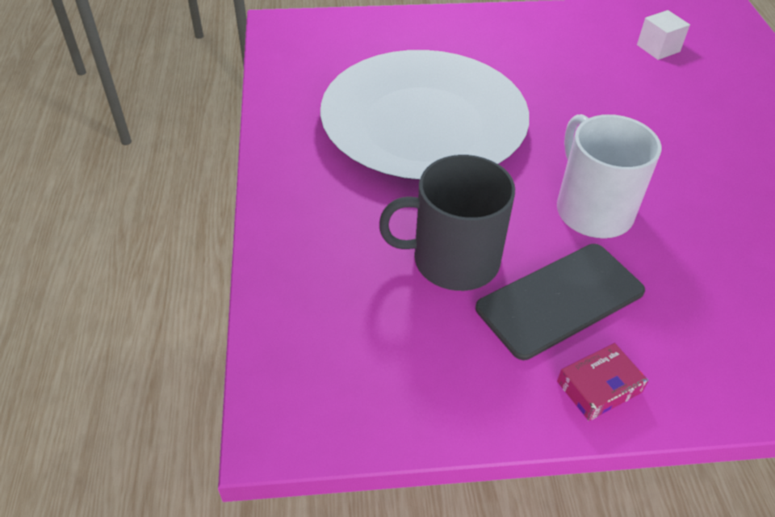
The vector from the mug at (601, 186) to the plate at (422, 111) has a length of 269 millimeters.
Depth-wise, the cube at (663, 35) exceeds the mug at (601, 186) by 247 millimeters.
The picture puts the plate at (422, 111) at a depth of 898 millimeters.
A straight line from the spot at (683, 44) to the cube at (663, 35) would be 67 millimeters long.
The real-world distance between the spot at (510, 237) and the spot at (469, 248) is approximately 110 millimeters.
From where the picture was taken, the spot at (683, 44) is about 1014 millimeters away.
